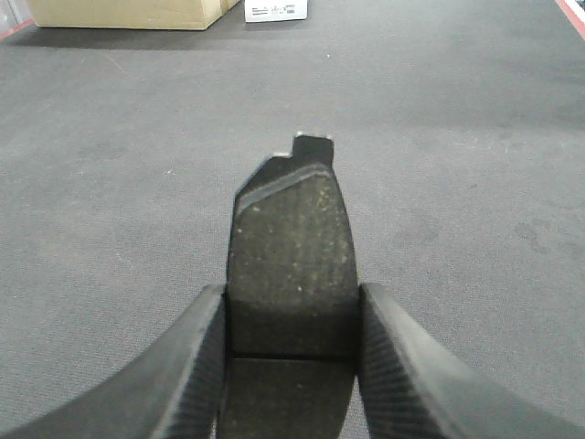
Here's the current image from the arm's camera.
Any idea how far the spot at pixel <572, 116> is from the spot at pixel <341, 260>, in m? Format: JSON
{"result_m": 0.638}
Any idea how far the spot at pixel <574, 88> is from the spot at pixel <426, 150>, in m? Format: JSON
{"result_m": 0.292}
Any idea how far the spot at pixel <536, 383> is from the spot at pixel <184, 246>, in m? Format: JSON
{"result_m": 0.338}
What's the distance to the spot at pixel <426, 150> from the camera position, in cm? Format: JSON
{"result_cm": 58.5}
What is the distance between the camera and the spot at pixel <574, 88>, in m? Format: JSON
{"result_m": 0.687}
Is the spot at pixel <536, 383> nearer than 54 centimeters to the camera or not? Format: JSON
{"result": true}
